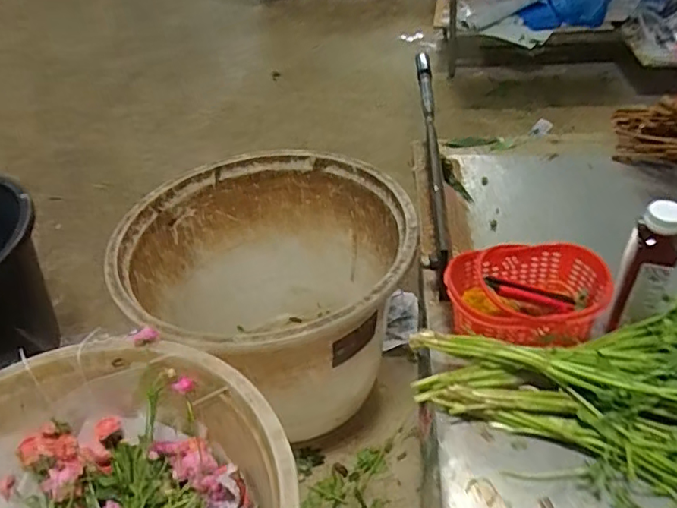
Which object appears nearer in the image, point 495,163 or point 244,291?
point 495,163

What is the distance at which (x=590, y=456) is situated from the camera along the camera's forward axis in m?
0.61

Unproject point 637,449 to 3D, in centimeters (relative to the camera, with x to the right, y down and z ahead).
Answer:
(32.2, 21.0, 61.0)

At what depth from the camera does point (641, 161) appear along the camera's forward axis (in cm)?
105.6

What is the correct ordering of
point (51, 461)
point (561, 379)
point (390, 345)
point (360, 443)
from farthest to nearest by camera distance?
point (390, 345) → point (360, 443) → point (51, 461) → point (561, 379)

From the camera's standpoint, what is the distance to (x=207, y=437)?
1.14 m

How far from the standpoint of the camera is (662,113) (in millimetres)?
1060

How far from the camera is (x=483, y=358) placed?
675 millimetres

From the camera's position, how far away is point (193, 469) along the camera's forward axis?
3.644ft

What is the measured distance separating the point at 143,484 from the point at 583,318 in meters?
0.90

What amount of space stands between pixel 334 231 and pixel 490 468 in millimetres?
1110

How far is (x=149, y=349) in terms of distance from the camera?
1.10 meters

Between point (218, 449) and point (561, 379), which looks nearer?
point (561, 379)

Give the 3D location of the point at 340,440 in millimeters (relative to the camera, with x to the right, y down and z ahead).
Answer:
(5, 504, 1529)

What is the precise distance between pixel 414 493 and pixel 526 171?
0.84 m

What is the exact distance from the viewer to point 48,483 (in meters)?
1.12

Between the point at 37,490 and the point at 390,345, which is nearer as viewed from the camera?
the point at 37,490

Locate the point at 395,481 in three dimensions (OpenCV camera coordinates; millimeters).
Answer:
(143, 576, 1428)

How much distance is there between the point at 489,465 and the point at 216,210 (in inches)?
50.37

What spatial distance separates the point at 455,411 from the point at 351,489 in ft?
2.86

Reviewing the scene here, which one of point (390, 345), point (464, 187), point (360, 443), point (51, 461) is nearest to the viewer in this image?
point (464, 187)

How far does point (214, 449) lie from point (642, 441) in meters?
0.83

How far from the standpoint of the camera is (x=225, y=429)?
107.6 centimetres
